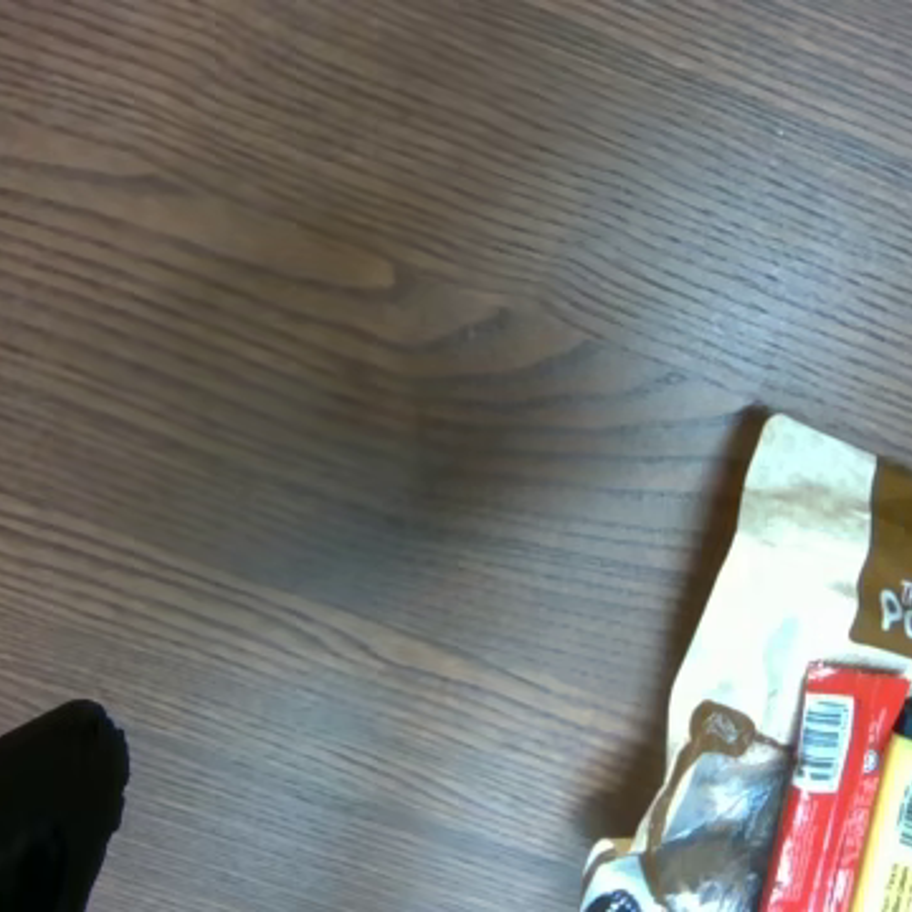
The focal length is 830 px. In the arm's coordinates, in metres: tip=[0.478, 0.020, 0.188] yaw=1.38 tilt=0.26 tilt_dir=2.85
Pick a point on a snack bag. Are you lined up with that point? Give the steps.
Snack bag: at (890, 573)
Where the gripper would land: (524, 448)
Error right in the picture ≈ 0.116 m
Error up in the picture ≈ -0.034 m
Picture right, in the arm's axes = (cos(yaw), sin(yaw)) = (cos(1.38), sin(1.38)) = (0.190, 0.982)
Picture up, in the arm's axes = (-sin(yaw), cos(yaw)) = (-0.982, 0.190)
Move = error right × picture right + error up × picture up = 0.116 × (0.190, 0.982) + (-0.034) × (-0.982, 0.190) = (0.055, 0.107) m
Goal = tip + move = (0.478, 0.020) + (0.055, 0.107) = (0.533, 0.127) m
Distance to move = √(0.055² + 0.107²) = 0.120 m
Lined up (within 0.02 m)? 0.120 ≥ 0.02, so no
